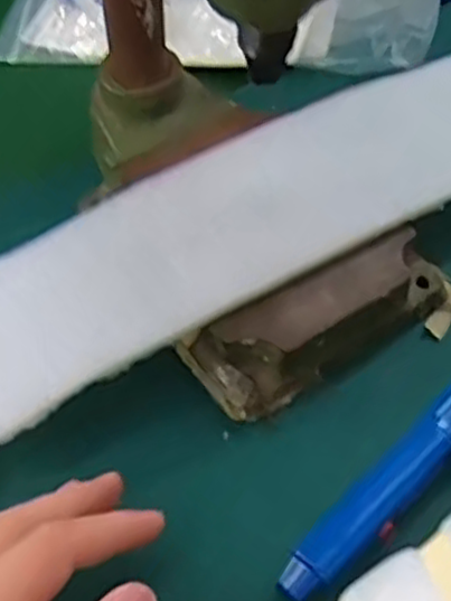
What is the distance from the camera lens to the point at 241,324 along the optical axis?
359mm

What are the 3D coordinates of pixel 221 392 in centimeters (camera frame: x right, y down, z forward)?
(-0.2, 4.1, 36.7)

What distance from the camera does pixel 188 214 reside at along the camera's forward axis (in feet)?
1.271

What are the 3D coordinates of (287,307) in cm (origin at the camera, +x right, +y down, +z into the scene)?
(2.7, 0.3, 36.6)

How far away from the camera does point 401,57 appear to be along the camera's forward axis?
49.1 cm

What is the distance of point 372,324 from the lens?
0.375 m

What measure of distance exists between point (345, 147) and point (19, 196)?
39.9 centimetres

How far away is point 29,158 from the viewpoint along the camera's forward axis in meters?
0.708

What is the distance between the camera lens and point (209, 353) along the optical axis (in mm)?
370

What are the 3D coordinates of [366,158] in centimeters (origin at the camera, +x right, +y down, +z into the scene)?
(6.9, -7.0, 40.7)

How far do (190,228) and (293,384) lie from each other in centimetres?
8.7

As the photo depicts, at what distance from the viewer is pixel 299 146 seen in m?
0.405

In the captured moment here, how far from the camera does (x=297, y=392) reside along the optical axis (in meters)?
0.373

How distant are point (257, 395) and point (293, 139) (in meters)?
0.129

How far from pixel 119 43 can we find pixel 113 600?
0.893 feet

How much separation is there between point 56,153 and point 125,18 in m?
0.322

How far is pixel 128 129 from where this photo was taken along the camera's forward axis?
0.426 m
